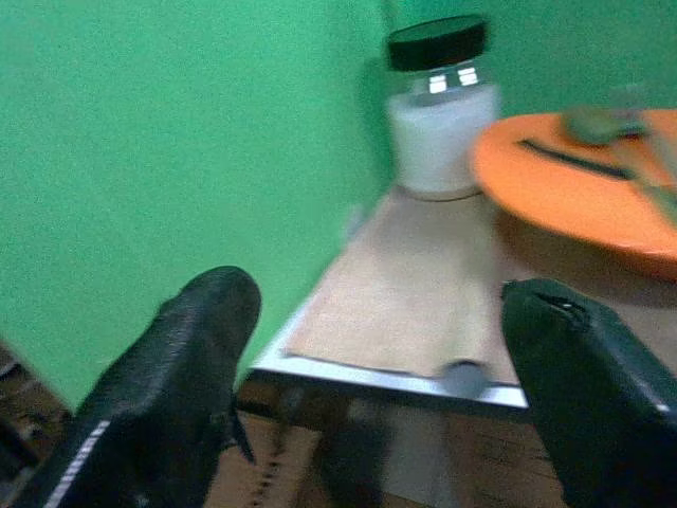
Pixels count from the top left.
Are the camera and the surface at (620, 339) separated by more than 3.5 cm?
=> Yes.
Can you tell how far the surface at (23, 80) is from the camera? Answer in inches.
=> 6.9 in.
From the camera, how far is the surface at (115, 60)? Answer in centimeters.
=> 20.7 cm.
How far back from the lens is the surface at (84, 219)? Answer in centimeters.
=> 19.9 cm.
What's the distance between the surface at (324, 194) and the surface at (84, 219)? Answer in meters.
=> 0.197 m.
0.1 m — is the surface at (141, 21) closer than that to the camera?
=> No.
